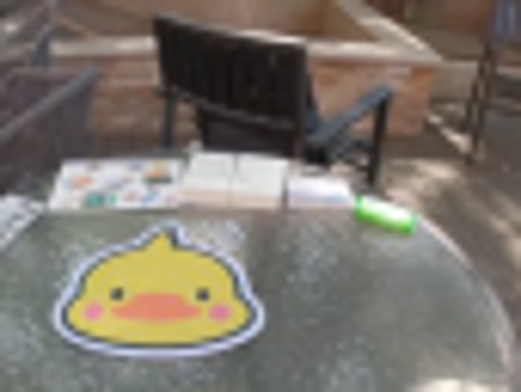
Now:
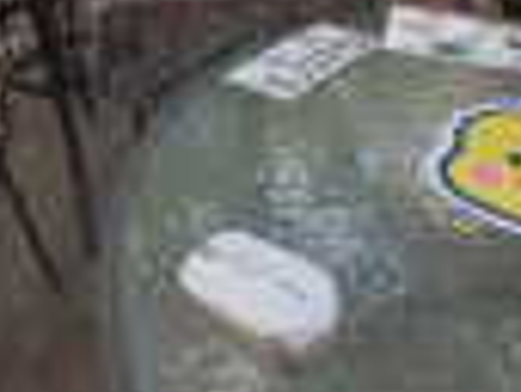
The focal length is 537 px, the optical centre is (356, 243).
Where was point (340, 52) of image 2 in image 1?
[15, 221]
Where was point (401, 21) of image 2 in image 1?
[66, 179]
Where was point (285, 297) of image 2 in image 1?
out of view
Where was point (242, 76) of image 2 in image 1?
out of view
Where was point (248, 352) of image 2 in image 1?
out of view
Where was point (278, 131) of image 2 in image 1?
out of view
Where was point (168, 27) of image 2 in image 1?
out of view
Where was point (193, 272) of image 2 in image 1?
out of view
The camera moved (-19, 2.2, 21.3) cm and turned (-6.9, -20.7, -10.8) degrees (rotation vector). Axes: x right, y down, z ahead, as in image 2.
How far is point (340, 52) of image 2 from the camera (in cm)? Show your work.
Match in image 1: (15, 221)
Lens distortion: too large to triangulate
Depth ≈ 55.7 cm
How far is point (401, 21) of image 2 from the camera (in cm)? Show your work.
Match in image 1: (66, 179)
Lens distortion: too large to triangulate
Depth ≈ 64.0 cm
